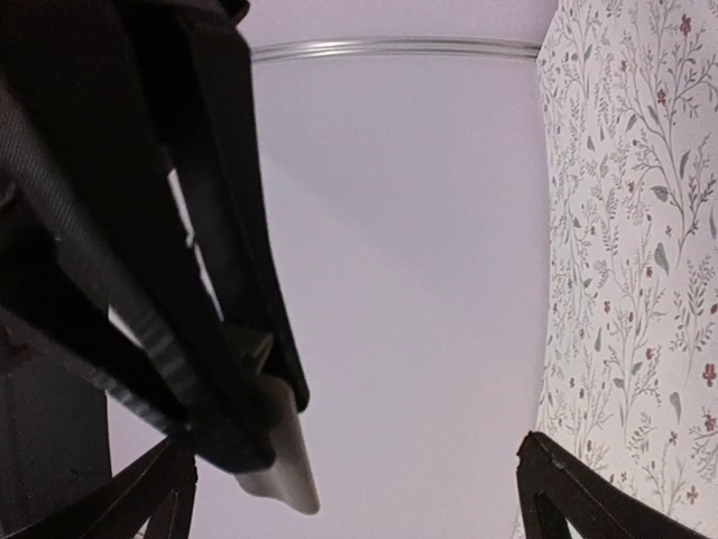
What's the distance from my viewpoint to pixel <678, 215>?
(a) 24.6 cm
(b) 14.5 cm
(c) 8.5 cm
a
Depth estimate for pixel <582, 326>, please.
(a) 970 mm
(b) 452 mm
b
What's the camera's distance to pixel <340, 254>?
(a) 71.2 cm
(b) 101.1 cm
a
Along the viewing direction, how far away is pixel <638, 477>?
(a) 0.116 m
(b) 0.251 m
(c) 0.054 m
b
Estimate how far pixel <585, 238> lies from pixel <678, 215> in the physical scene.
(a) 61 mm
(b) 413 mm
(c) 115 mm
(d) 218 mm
d
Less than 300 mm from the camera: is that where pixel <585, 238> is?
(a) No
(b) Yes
a
